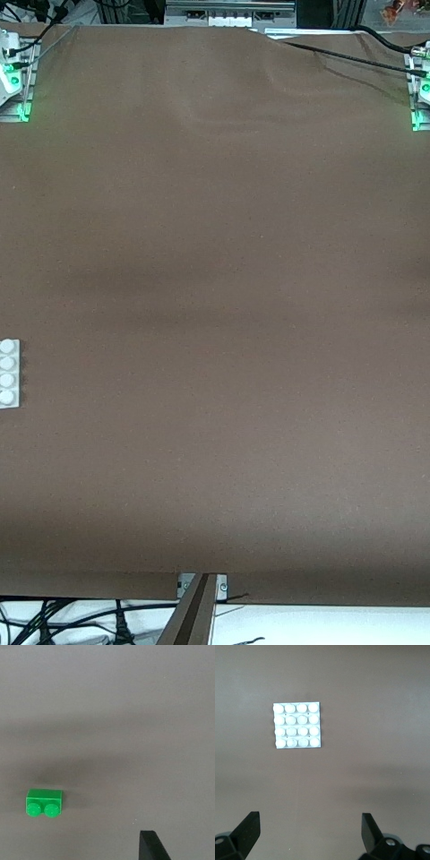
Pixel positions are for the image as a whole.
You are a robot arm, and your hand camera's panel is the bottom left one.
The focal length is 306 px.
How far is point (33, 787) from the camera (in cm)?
57.6
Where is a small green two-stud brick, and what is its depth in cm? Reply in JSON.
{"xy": [44, 801], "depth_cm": 53.8}
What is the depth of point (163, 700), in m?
0.539
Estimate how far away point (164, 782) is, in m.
0.573
